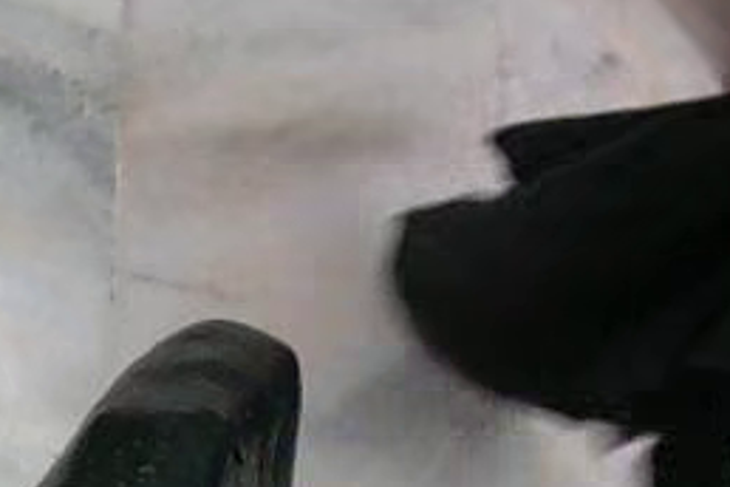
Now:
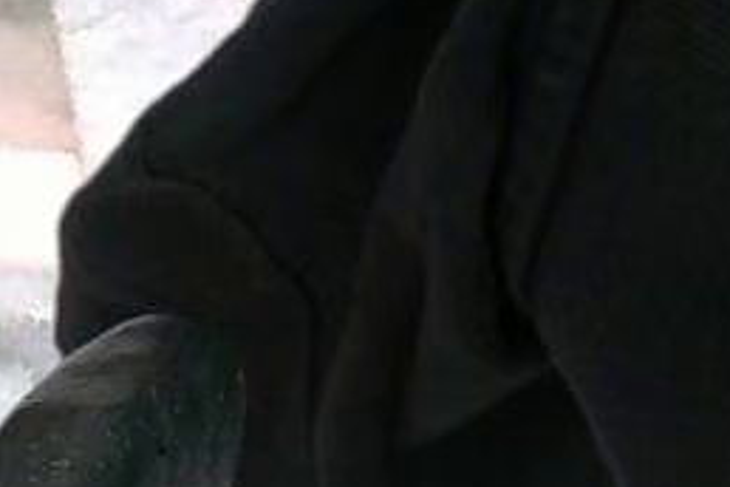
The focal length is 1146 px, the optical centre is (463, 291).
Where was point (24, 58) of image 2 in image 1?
out of view
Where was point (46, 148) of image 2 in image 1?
out of view
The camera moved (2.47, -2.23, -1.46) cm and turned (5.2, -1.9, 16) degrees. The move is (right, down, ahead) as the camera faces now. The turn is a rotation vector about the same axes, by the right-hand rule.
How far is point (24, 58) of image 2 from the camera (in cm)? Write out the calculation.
Match in image 1: out of view, so can't triangulate
Estimated depth ≈ 95.6 cm
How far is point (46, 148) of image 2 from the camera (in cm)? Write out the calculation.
Match in image 1: out of view, so can't triangulate
Estimated depth ≈ 91.7 cm
